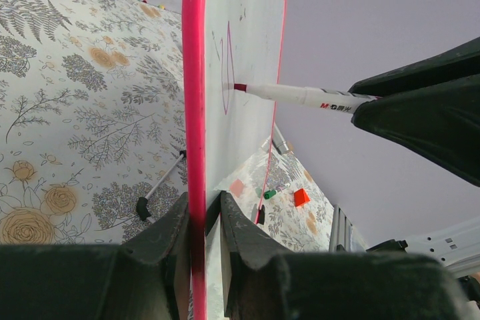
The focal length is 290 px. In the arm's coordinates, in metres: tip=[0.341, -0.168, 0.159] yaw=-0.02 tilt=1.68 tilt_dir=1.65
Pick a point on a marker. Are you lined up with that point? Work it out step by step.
Marker: at (342, 101)
Where the gripper would land if lowered straight down: (205, 199)
Offset right in the image ~ 0.020 m
Offset up in the image ~ 0.025 m
Image right, in the arm's axes = (cos(yaw), sin(yaw)) = (cos(-0.02), sin(-0.02)) = (1.000, -0.020)
Image up, in the arm's axes = (-sin(yaw), cos(yaw)) = (0.020, 1.000)
Move = offset right * image right + offset up * image up = 0.020 * (1.000, -0.020) + 0.025 * (0.020, 1.000) = (0.021, 0.025) m
Target = tip + move = (0.341, -0.168) + (0.021, 0.025) = (0.362, -0.143) m
Length of the move = sqrt(0.021**2 + 0.025**2) = 0.033 m
Lined up (within 0.02 m)? 0.033 >= 0.02, so no
